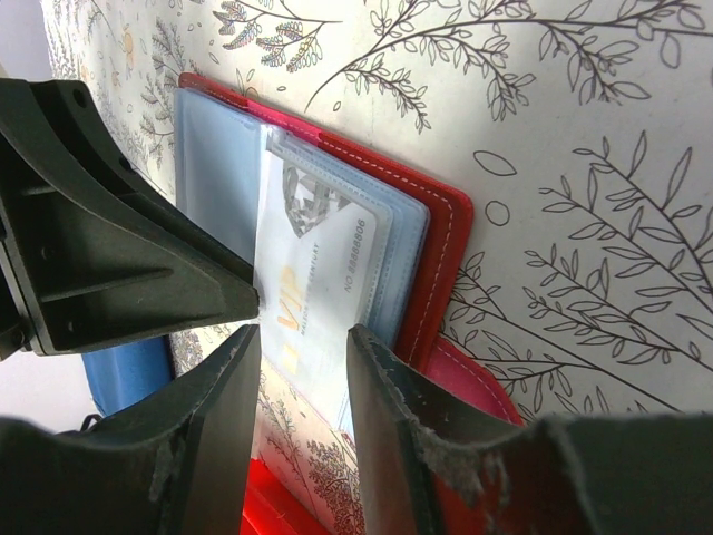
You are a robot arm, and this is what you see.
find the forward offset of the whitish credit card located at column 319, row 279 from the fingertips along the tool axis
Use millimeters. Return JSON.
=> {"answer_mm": 20}
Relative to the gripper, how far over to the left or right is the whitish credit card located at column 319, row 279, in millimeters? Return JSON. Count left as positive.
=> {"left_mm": -5}
